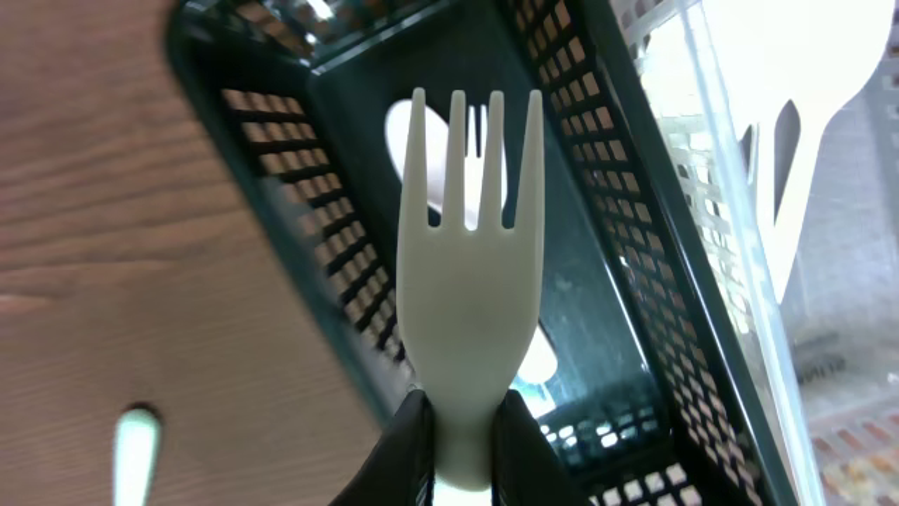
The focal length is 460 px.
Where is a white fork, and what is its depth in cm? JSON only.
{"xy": [469, 271], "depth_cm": 8.0}
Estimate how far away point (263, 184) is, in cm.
15.1
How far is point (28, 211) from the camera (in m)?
0.241
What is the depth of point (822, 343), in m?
0.245
